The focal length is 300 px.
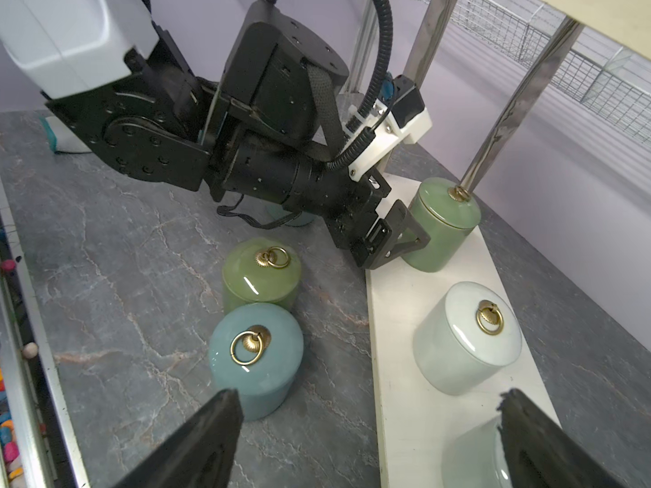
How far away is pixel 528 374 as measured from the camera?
32.1cm

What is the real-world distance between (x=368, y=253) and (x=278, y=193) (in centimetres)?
9.3

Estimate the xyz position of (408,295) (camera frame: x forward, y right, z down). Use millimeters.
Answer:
(352, 102, 57)

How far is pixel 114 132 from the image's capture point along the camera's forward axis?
195 millimetres

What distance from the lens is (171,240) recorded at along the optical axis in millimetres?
406

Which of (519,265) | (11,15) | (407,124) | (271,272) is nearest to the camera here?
(11,15)

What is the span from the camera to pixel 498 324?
0.786 feet

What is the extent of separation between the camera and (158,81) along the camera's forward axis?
0.196 m

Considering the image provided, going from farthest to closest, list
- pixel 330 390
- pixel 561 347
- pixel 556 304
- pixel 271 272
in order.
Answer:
pixel 556 304
pixel 561 347
pixel 330 390
pixel 271 272

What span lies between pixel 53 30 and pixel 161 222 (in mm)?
279

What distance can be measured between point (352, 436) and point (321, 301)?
0.482ft

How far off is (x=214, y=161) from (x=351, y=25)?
2.217 feet

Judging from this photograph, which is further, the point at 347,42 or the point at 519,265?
the point at 347,42

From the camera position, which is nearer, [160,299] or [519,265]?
[160,299]

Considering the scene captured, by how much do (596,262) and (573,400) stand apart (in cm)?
26.0

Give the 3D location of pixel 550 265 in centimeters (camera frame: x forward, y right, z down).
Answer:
(56.2, 46.3, 4.1)

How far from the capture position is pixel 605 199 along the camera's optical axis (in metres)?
0.467

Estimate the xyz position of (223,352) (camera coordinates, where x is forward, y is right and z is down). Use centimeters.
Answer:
(25.2, -7.7, 7.9)

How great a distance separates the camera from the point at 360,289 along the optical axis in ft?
1.387

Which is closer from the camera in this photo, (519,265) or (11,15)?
(11,15)

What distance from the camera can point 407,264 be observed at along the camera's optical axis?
382 millimetres

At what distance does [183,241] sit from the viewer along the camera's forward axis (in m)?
0.408

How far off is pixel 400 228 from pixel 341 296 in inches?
6.59
